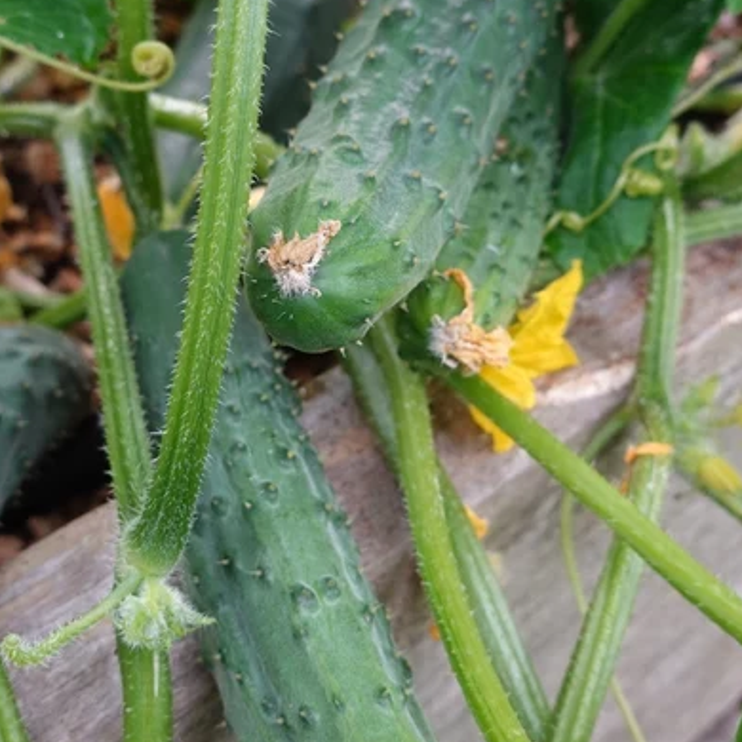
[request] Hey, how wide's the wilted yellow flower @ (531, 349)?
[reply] 3.4 centimeters, roughly.
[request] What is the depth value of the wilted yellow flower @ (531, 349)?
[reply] 46.5 centimeters from the camera.
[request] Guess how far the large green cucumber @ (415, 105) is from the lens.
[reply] Approximately 43.9 centimeters.
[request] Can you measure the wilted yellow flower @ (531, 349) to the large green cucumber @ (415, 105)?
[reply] roughly 7.5 centimeters
